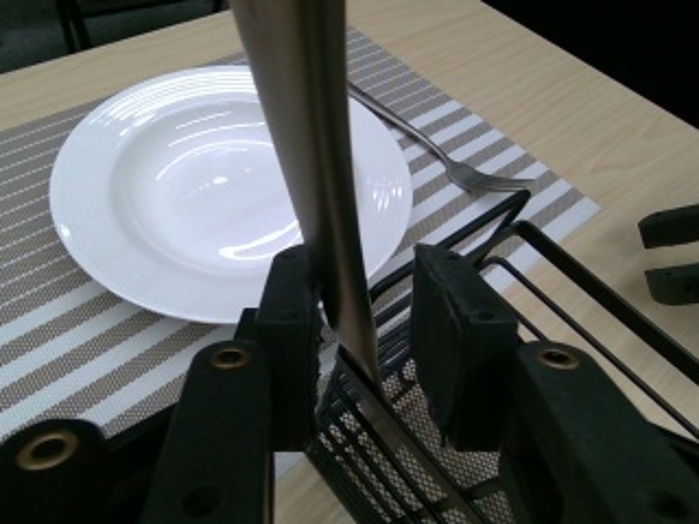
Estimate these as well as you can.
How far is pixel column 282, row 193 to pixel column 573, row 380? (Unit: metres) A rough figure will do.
0.27 meters
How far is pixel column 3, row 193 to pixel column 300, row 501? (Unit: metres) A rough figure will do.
0.26 meters
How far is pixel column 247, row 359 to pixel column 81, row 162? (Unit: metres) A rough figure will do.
0.26 meters
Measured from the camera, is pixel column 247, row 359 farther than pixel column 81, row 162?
No
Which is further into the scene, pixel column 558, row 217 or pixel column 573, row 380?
Pixel column 558, row 217
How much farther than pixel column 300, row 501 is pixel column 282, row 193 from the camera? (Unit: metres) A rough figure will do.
0.10 meters
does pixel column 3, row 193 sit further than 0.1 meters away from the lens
Yes
